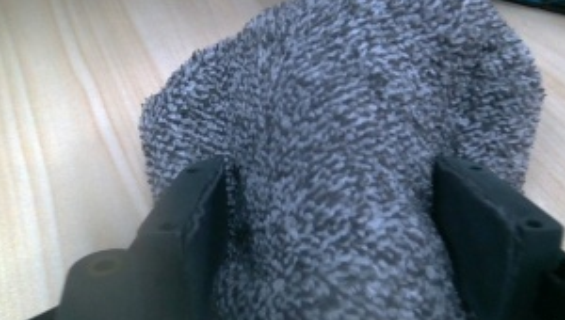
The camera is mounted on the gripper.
Which is further off, the point at <40, 162> or the point at <294, 81>?
The point at <40, 162>
Find how much deeper the point at <78, 49> is than the point at <373, 145> in this image. A rough figure will do.
Around 9 centimetres
From the bunched cloth at <347, 80>, how far is the point at <78, 49>? A rough figure will do.
Around 13 centimetres
